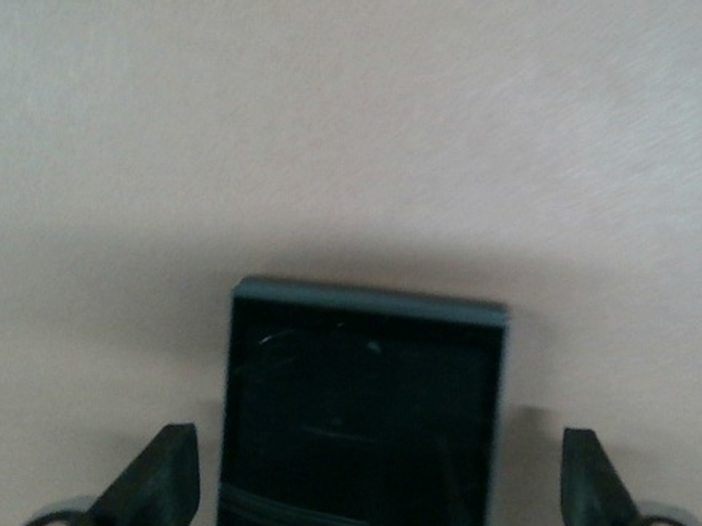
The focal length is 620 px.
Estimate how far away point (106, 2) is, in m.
0.18
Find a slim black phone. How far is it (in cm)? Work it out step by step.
Location: (363, 390)
Opposite edges: (224, 434), (493, 456)
Apparent size = √((493 − 224)² + (456 − 434)²) = 270 px
Physical size ≈ 6.6 cm
Depth = focal length × physical size / apparent size = 620 × 6.6 / 270 = 15.2 cm
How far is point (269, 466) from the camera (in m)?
0.15
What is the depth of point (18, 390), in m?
0.18
